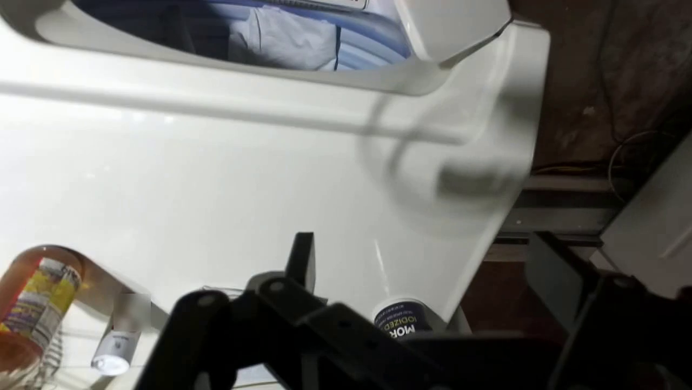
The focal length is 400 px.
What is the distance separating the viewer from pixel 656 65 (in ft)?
4.65

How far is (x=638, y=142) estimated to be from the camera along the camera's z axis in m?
1.61

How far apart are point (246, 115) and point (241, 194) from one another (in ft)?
0.30

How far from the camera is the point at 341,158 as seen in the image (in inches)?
16.84

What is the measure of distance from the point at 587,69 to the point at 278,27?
4.343ft

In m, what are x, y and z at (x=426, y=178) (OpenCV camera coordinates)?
(0.091, -0.022, 0.457)

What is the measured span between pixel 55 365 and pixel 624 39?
68.99 inches

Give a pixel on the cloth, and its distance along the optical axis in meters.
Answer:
(288,42), 0.490 meters

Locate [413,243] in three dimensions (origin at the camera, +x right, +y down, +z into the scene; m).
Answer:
(0.086, 0.060, 0.519)

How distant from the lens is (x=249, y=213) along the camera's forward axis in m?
0.46

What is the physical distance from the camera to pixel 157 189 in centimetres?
42.2

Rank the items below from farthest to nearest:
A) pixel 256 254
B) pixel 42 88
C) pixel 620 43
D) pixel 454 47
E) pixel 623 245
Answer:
pixel 623 245 > pixel 620 43 > pixel 256 254 > pixel 454 47 > pixel 42 88

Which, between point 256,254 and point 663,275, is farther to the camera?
point 663,275

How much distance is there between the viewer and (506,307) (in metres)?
1.91

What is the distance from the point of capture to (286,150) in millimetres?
414

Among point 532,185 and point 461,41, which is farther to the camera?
point 532,185

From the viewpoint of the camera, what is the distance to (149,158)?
40.0 centimetres

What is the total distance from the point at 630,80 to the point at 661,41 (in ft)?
0.48
